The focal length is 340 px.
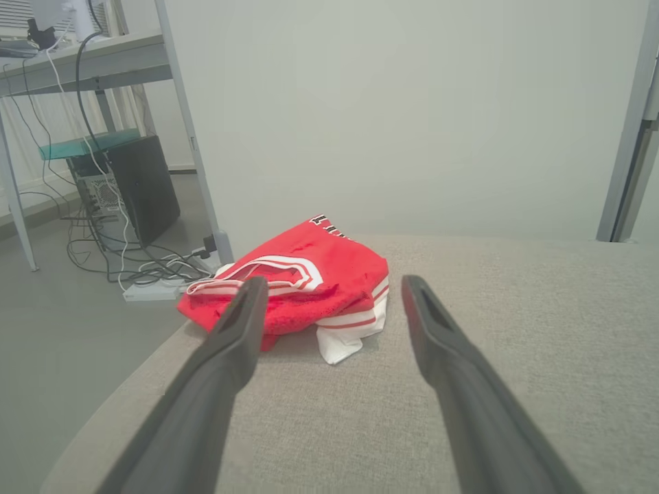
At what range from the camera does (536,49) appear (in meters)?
0.60

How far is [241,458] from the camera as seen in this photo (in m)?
0.23

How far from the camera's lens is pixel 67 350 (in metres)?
1.05

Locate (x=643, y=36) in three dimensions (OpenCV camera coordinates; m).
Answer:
(0.552, -0.372, 0.543)

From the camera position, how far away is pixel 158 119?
292.9 centimetres

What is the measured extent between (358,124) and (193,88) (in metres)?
0.42

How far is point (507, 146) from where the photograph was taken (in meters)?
0.69

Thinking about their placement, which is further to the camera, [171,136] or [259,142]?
[171,136]

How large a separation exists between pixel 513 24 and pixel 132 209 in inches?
59.29

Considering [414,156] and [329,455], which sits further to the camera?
[414,156]

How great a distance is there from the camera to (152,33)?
0.76 metres

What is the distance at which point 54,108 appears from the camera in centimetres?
165.1

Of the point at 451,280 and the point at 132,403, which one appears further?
the point at 451,280

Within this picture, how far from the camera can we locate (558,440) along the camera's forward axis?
203 millimetres

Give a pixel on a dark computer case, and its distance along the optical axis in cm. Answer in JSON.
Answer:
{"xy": [142, 185], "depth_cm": 158.9}

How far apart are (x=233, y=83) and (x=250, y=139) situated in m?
0.13

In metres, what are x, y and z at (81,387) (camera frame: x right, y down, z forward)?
(-0.655, 0.374, 0.905)

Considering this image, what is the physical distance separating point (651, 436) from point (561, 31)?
2.215 ft
